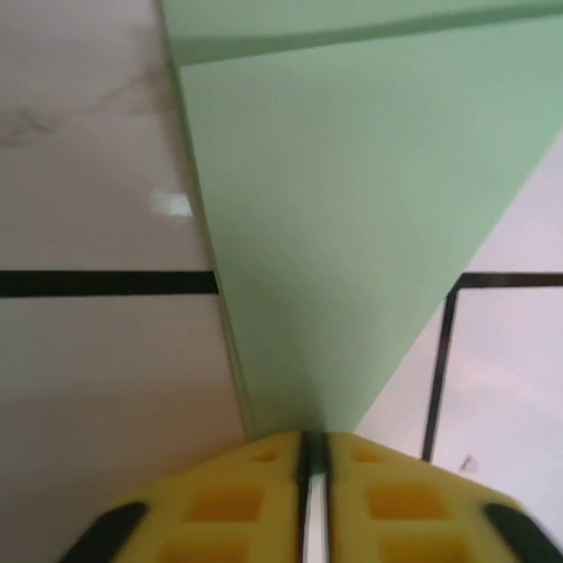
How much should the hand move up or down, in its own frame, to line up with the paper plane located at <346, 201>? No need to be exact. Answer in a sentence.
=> The up/down move of the end effector in its own frame that lines it up with the paper plane located at <346, 201> is 2 inches up.
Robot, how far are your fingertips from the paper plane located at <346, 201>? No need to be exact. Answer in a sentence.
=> The paper plane located at <346, 201> lies roughly 2 inches from the fingertips.
